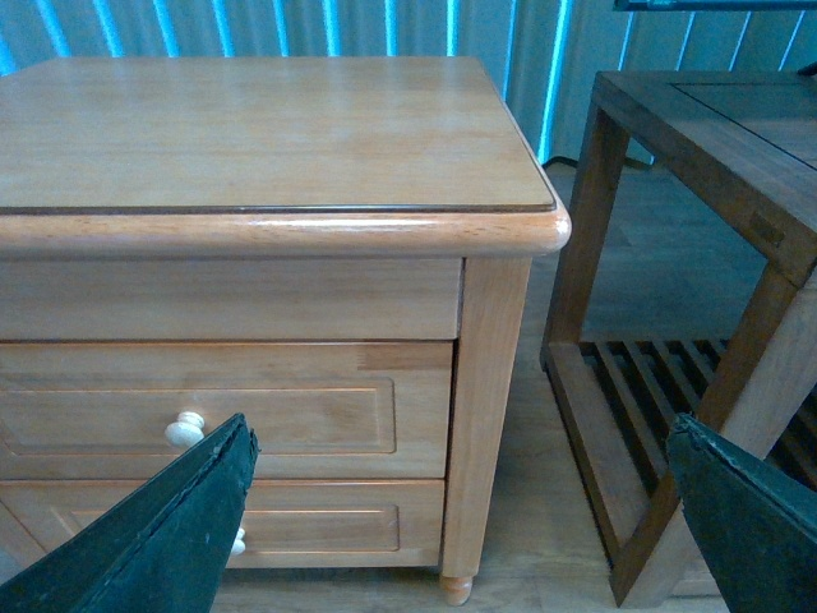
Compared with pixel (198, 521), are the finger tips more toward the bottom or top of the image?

Top.

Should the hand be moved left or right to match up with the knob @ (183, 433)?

Left.

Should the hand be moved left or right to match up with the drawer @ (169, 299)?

Left.

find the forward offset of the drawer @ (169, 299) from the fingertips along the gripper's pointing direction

17.8 cm.

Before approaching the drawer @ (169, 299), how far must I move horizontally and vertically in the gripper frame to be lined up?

14.6 cm to the left, 6.9 cm down.

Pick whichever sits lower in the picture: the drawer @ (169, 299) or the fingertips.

The fingertips.

